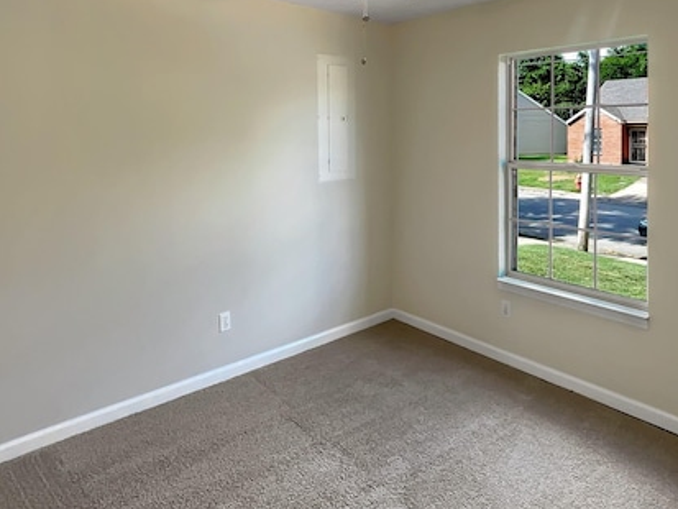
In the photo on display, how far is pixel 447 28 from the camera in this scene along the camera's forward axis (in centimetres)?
342

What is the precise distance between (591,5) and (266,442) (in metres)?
2.88

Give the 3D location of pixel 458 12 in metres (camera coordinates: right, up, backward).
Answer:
(0.82, 1.65, -3.32)

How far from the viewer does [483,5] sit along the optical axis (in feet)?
10.4

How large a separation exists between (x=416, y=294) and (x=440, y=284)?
285 mm

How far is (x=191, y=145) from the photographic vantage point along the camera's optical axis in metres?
3.00

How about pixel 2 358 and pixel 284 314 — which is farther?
pixel 284 314

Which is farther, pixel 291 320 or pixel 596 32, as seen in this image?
pixel 291 320

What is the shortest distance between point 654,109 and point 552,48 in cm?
69

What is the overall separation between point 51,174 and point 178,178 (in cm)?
63

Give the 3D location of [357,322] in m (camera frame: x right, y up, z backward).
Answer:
(0.15, -0.51, -4.07)

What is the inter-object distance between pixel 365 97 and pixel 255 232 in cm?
135

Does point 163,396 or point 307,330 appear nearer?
point 163,396

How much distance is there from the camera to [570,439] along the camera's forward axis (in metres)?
2.64

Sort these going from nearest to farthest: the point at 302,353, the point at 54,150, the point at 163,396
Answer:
the point at 54,150, the point at 163,396, the point at 302,353

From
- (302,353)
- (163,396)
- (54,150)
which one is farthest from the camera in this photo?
(302,353)

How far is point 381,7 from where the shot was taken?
328 centimetres

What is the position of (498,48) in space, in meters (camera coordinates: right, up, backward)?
(1.02, 1.32, -3.13)

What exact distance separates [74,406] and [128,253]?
0.82 metres

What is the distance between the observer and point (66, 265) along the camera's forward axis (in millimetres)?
2690

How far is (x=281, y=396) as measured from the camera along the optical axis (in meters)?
3.16

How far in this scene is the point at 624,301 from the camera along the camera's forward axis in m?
2.88

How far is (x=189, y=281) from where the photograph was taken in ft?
10.3
